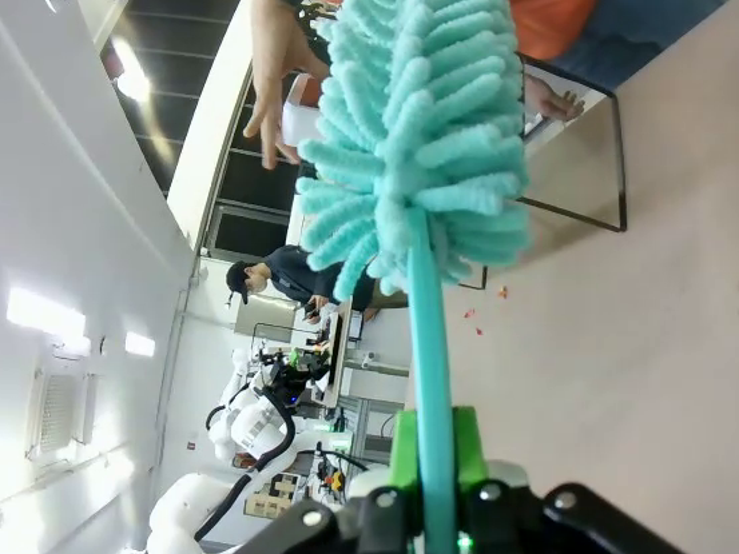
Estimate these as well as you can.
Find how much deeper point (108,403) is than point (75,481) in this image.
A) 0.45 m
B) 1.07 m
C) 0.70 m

C

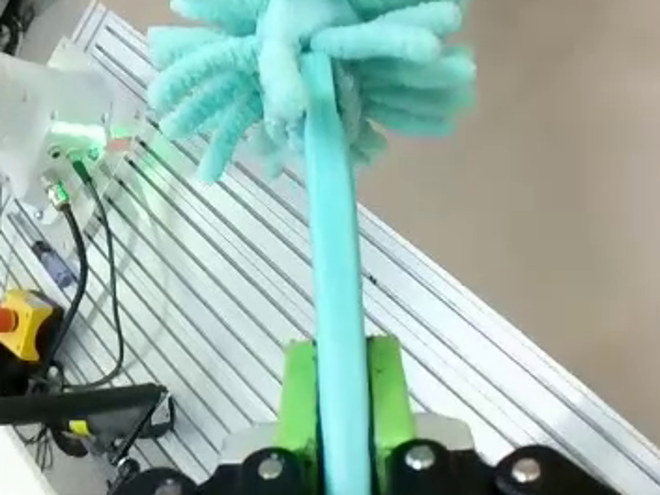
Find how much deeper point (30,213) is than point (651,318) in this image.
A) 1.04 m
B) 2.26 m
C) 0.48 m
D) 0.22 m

C

